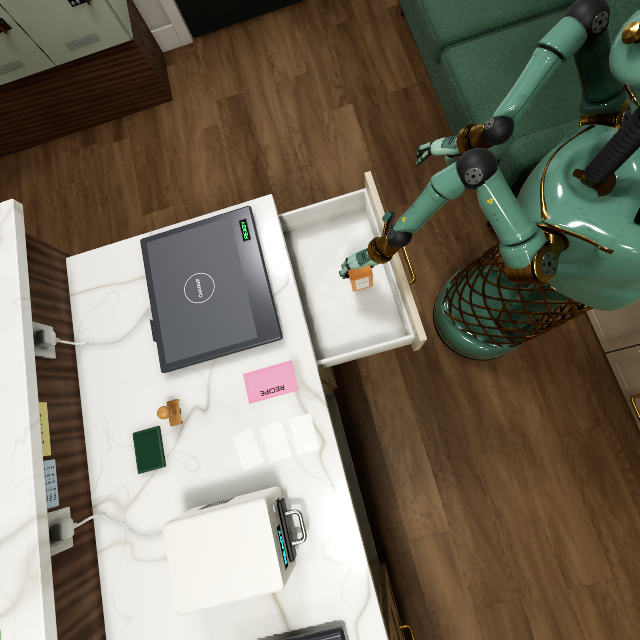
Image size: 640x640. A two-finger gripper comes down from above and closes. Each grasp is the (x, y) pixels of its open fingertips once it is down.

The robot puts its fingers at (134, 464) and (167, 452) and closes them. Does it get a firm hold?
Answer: Yes

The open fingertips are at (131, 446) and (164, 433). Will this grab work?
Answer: Yes

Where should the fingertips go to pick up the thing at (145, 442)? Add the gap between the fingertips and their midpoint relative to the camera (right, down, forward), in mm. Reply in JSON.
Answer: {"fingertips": [[132, 454], [166, 444]], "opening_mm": 90, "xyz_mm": [-420, 318, 978]}

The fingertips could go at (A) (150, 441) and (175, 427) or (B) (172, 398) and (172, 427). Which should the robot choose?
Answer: B

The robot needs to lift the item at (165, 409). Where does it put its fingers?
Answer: [[167, 423], [169, 402]]

